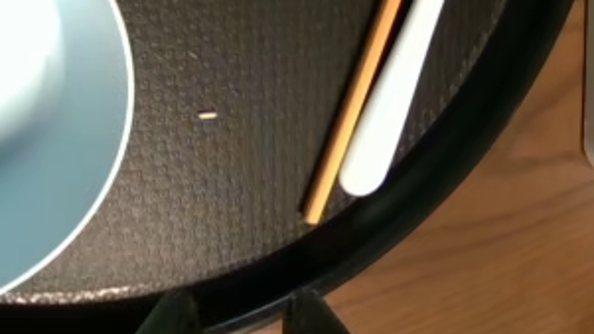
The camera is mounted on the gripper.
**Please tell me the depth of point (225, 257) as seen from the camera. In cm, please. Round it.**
25 cm or so.

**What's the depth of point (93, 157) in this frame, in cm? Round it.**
I'd estimate 17 cm.

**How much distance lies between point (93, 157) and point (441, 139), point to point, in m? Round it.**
It comes to 0.15 m.

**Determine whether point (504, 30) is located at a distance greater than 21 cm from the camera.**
yes

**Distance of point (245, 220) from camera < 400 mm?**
yes

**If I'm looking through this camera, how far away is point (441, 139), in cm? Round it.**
Approximately 27 cm.

